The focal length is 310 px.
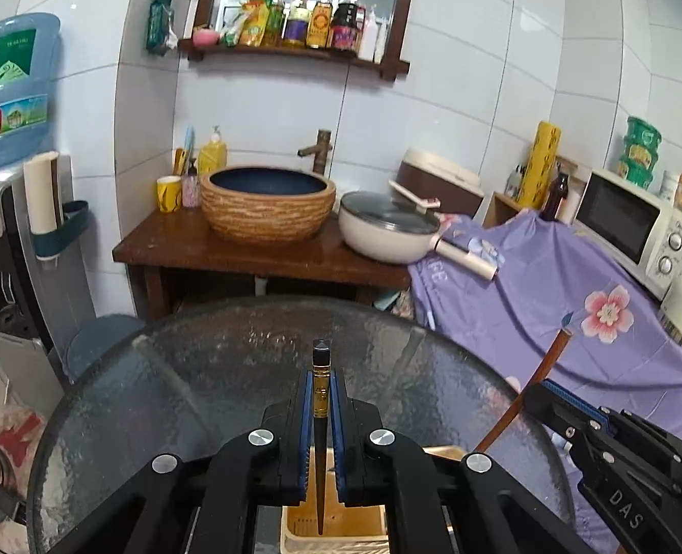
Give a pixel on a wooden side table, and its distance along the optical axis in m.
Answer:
(241, 255), 0.735 m

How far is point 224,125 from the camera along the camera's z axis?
0.95 m

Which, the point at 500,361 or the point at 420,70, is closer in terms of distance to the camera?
the point at 500,361

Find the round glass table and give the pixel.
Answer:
(169, 387)

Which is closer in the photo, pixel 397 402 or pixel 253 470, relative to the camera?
pixel 253 470

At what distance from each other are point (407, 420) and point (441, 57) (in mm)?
1156

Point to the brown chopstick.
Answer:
(503, 421)

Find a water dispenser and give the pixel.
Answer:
(1, 219)

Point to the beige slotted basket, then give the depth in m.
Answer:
(333, 542), 0.145 m

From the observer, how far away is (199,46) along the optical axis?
0.72 metres

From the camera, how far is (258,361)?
1.515 feet

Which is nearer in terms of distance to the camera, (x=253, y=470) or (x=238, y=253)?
(x=253, y=470)

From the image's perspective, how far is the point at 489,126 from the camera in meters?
1.05

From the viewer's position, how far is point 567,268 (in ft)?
2.52

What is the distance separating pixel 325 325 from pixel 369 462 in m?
0.51

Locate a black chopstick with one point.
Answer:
(320, 463)

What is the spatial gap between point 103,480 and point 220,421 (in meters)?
0.18

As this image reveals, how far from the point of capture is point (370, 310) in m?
0.64

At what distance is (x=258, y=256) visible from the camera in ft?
2.44

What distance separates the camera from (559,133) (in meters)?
0.88

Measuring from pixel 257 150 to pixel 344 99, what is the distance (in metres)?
0.35

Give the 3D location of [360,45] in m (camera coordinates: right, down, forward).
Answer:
(0.073, -0.738, 0.795)

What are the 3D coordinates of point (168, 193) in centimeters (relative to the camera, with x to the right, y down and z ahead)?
(-54.7, -27.6, 86.9)
